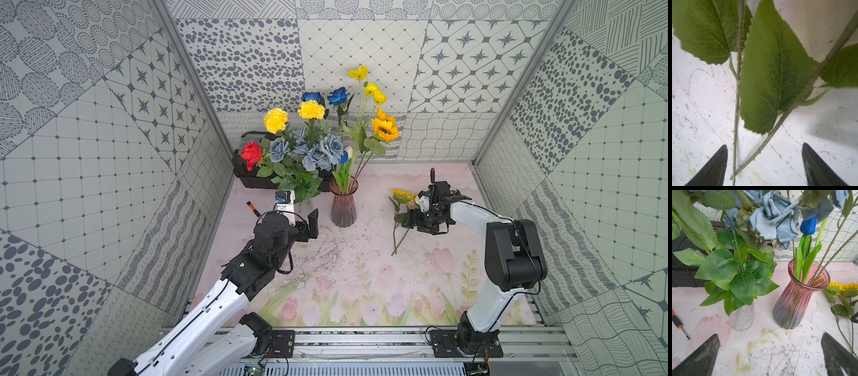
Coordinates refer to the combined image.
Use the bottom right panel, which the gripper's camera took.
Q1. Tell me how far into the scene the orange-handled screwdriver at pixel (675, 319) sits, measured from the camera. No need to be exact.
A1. approx. 321 millimetres

